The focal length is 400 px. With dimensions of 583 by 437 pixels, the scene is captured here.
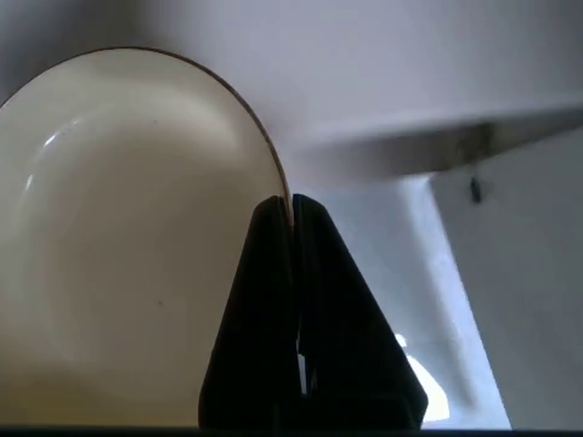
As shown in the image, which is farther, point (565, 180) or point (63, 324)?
point (565, 180)

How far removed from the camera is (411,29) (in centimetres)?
24.3

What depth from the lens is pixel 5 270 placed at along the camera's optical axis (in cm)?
16.0

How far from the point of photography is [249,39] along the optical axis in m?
0.253

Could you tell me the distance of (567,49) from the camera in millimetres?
234

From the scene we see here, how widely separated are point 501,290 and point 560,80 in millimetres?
267

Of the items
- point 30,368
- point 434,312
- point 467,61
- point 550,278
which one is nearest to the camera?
point 30,368

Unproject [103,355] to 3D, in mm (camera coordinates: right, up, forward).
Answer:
(-79, -58, 162)

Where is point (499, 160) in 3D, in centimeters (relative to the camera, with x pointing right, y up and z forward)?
(18.4, 5.2, 36.9)

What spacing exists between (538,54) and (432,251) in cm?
45.0

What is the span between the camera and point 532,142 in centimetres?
32.3

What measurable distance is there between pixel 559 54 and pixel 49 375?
1.000 ft

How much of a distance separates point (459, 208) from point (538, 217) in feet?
0.438

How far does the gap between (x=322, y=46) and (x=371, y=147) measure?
285mm

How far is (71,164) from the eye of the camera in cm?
16.6

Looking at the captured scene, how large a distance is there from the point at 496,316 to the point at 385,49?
1.170ft

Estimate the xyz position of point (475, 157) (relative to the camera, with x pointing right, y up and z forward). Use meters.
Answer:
(0.184, 0.062, 0.415)

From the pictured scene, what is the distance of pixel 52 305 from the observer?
0.164 m

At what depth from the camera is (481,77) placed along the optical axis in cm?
24.1

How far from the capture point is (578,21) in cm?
23.3

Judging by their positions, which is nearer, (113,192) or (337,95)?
(113,192)

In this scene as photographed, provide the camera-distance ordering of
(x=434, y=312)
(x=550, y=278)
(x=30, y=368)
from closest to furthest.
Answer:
1. (x=30, y=368)
2. (x=550, y=278)
3. (x=434, y=312)

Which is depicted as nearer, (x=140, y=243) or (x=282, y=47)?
(x=140, y=243)
